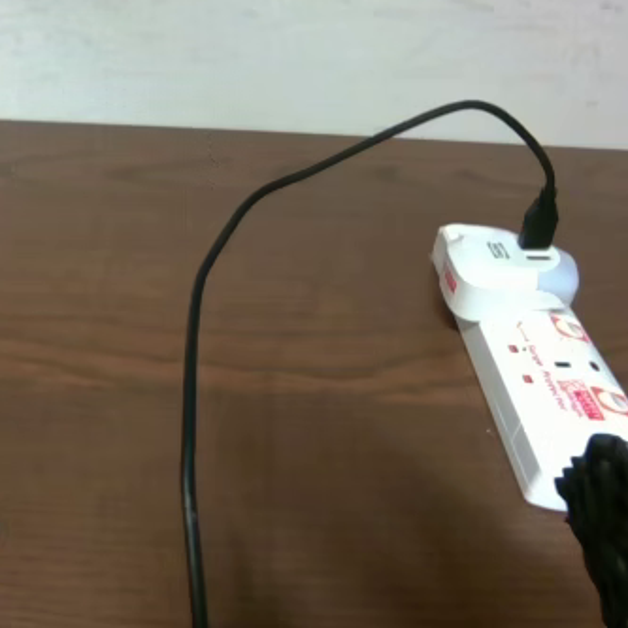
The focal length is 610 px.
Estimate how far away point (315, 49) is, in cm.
55.3
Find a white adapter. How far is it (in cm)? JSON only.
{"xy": [551, 389], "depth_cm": 28.4}
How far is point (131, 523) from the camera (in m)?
0.258
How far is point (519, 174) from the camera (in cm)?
53.7
